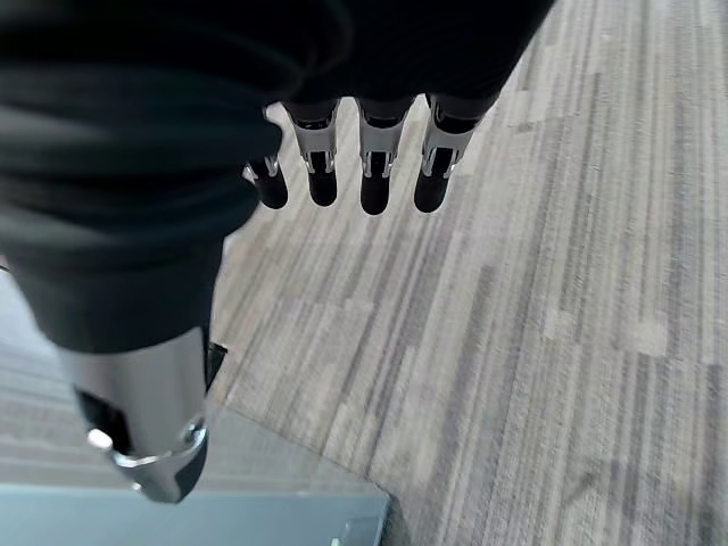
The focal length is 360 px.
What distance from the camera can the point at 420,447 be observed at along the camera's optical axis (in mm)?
554

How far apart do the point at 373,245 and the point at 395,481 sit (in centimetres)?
47.4

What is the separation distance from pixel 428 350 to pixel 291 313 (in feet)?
1.173

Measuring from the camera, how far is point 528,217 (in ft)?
2.104

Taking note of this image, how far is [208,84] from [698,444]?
59.0 cm

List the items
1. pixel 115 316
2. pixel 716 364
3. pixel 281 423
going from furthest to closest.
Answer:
pixel 281 423
pixel 716 364
pixel 115 316

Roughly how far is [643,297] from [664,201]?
16.5 centimetres

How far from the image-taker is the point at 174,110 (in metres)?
0.044

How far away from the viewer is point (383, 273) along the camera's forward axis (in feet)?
2.475

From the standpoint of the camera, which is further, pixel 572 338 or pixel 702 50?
pixel 702 50

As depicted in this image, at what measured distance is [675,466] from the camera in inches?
16.05

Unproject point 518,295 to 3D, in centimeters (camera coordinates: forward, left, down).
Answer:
(58.6, -28.0, 0.9)

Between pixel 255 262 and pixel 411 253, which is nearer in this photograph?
pixel 411 253

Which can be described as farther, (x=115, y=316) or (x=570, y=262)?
(x=570, y=262)

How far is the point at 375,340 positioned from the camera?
0.687 meters

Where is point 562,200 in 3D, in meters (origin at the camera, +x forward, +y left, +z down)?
(0.623, -0.374, -0.154)

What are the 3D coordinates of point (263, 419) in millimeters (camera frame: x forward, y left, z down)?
(745, 172, 268)

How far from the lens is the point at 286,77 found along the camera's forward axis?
49 mm

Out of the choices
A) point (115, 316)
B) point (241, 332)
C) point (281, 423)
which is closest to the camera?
point (115, 316)

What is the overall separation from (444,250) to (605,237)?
0.254 metres

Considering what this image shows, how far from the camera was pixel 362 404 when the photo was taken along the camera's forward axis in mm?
639

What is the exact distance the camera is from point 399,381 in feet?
2.042

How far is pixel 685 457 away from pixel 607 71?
0.698m
